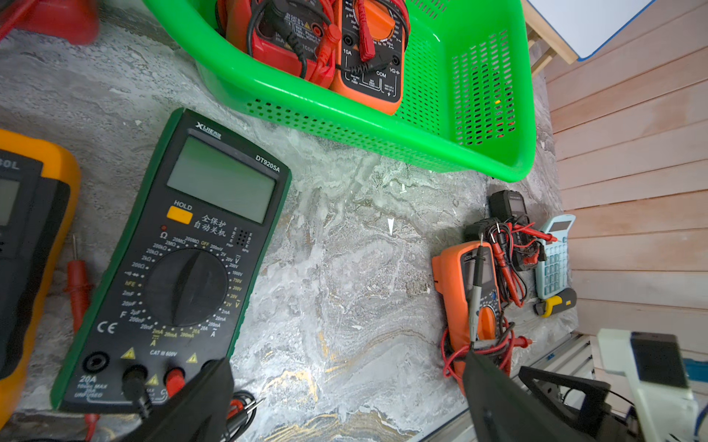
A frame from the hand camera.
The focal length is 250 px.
Along the tool axis, the green multimeter at x=180, y=268 sits beyond the tool tip by 2in.
Relative to the jaws, the side-to-side position of the green multimeter at x=180, y=268 is 4in to the left.
